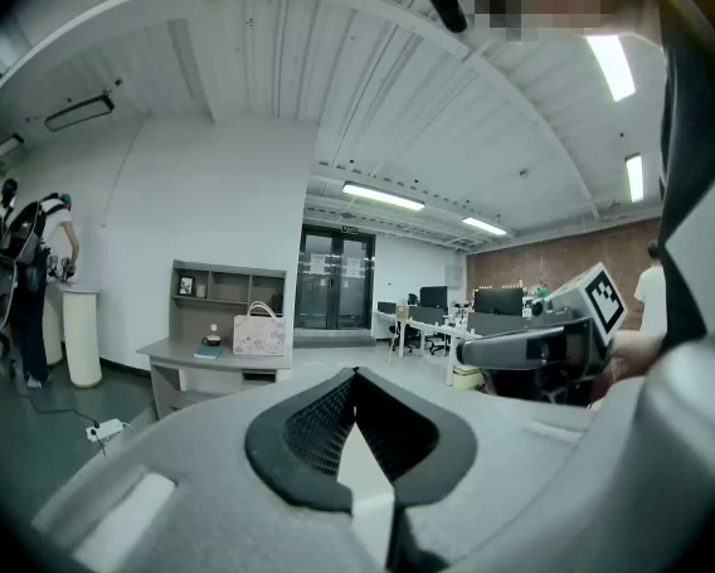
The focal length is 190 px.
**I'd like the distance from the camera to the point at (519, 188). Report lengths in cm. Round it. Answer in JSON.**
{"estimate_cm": 222}

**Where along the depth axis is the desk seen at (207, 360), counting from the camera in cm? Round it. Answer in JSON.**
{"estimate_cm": 92}

